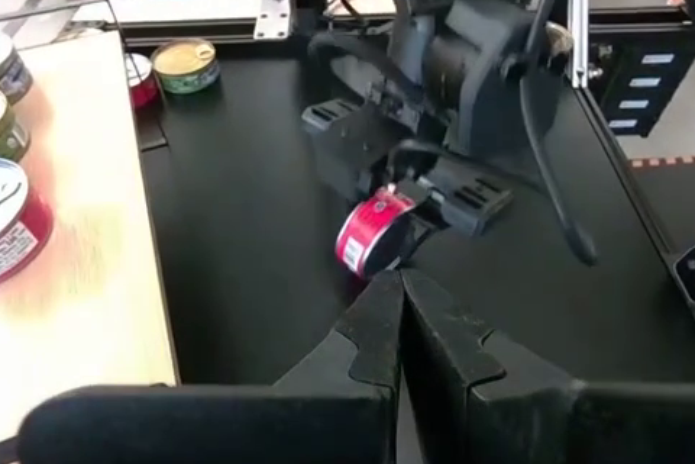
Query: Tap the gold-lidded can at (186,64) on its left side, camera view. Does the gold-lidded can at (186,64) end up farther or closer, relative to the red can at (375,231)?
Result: closer
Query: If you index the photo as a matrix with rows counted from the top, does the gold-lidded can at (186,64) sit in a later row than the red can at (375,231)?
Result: no
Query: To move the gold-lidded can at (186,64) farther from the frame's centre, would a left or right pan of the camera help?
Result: right
